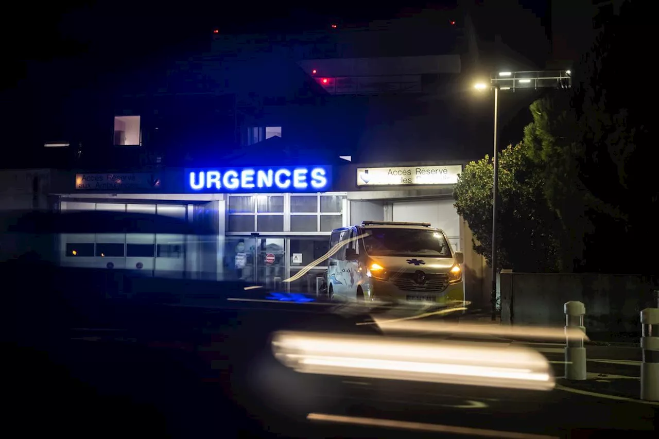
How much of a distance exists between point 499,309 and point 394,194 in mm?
7804

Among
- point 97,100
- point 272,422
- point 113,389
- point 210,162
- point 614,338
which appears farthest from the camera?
point 97,100

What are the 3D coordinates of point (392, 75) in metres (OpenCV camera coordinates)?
(3.22, -7.35, 37.16)

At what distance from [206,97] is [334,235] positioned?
14438mm

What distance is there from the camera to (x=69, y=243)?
27.3 m

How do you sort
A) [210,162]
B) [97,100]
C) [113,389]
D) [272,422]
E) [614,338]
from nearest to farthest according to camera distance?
[272,422] < [113,389] < [614,338] < [210,162] < [97,100]

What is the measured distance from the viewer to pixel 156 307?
1992 centimetres

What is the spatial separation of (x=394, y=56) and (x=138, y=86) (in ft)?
42.8

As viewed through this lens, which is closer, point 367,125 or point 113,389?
point 113,389

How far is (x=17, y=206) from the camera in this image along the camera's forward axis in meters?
26.9

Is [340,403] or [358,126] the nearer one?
[340,403]

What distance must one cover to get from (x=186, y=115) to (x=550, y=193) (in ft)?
62.0

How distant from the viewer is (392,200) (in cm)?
2783

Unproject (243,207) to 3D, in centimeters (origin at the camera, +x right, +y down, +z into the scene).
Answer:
(-336, -48, 2855)

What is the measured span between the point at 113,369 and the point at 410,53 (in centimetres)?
3092

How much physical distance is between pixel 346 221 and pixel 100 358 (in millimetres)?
17743

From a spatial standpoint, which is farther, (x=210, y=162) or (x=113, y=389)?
(x=210, y=162)

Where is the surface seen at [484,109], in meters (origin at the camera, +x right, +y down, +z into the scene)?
(5.74, -4.07, 27.02)

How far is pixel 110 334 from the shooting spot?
44.0ft

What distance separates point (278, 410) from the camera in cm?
736

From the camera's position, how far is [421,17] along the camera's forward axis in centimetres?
4003

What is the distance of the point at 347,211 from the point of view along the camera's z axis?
27562 millimetres

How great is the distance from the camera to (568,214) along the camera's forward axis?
16672 mm
